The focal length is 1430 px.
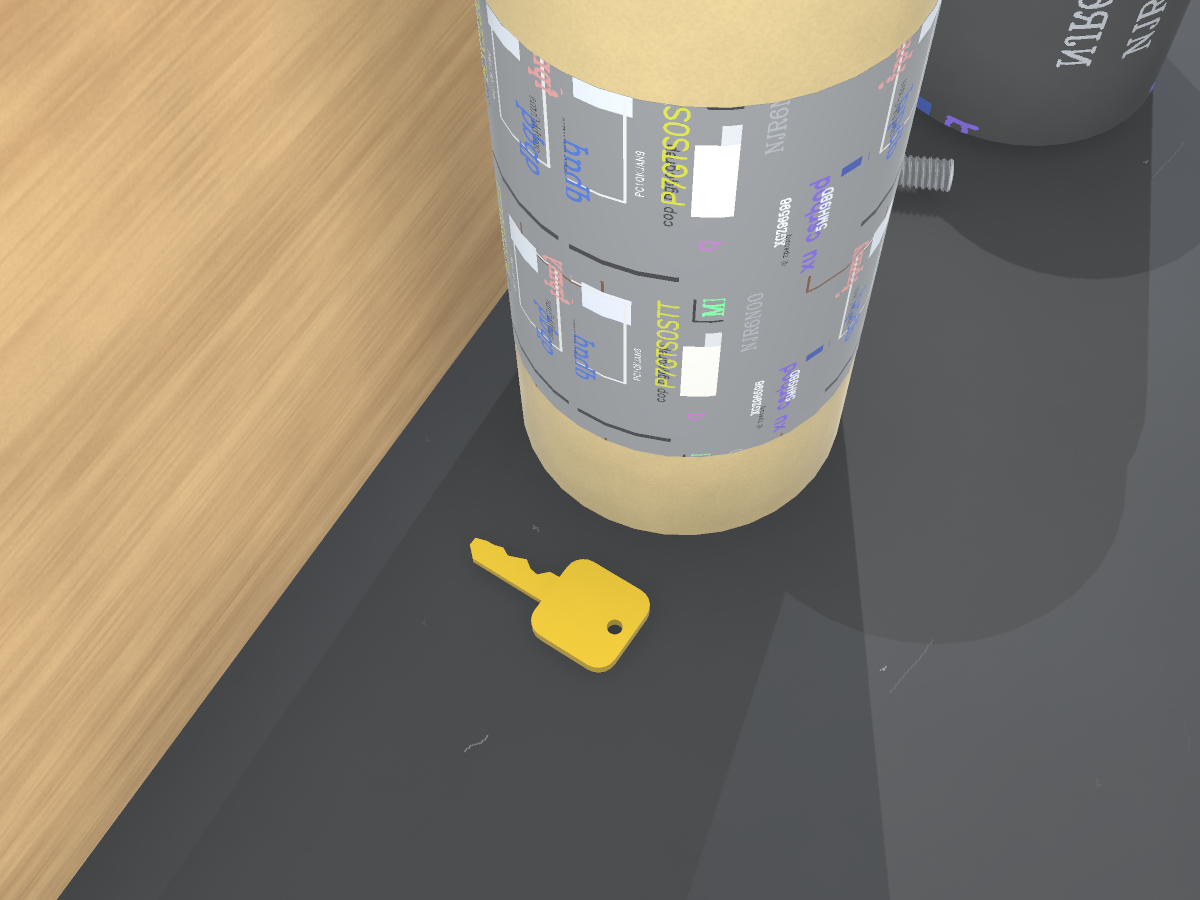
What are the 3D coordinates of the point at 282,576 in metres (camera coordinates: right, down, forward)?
(-0.080, 0.032, 0.362)

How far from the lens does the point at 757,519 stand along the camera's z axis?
0.375 m

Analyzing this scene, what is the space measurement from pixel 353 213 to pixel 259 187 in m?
0.039

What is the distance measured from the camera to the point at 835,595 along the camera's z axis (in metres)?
0.364

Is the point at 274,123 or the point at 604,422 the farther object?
the point at 604,422

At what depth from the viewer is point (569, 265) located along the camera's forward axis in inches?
11.47

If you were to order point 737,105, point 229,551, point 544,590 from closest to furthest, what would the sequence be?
point 737,105, point 229,551, point 544,590

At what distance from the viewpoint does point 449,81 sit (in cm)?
33.0

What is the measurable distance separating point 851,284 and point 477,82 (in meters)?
0.105

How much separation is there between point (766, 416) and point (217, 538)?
0.128 m

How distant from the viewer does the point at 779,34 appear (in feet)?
0.747

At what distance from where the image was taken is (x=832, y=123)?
0.251m

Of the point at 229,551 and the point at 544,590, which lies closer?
the point at 229,551

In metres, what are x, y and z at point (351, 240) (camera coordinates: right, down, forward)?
(-0.056, -0.047, 0.320)

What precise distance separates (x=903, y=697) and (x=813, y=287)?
114mm

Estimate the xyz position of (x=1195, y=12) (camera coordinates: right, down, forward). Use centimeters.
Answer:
(19.5, -14.3, 47.0)

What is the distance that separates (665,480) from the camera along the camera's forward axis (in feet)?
1.146

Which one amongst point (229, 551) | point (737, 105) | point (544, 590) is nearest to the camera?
point (737, 105)

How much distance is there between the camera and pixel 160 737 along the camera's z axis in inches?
13.37

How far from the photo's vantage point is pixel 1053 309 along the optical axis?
40.9cm

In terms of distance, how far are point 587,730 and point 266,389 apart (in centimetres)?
11.2

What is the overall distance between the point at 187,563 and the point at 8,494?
2.75 inches
